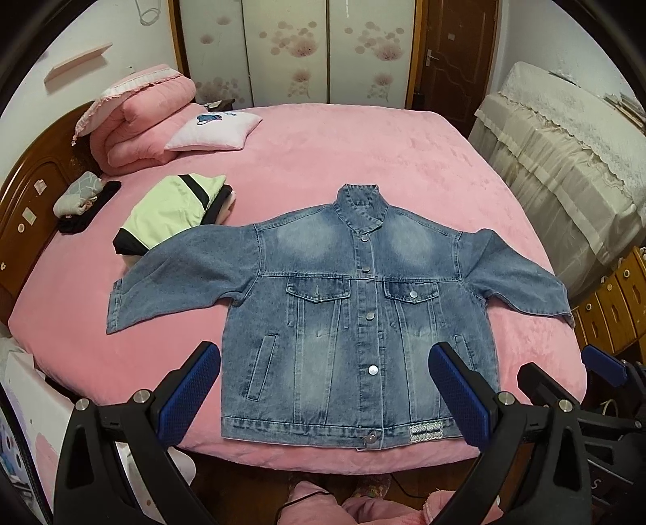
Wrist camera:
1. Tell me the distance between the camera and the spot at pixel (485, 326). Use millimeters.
roughly 420mm
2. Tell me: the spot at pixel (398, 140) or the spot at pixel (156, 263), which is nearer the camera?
the spot at pixel (156, 263)
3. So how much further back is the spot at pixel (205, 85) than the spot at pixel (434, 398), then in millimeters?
roughly 1261mm
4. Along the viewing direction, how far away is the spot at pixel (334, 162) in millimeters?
roughly 804mm
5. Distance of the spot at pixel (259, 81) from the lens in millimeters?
roughly 1634mm
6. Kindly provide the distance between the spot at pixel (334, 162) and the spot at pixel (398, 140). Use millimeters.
roughly 366mm
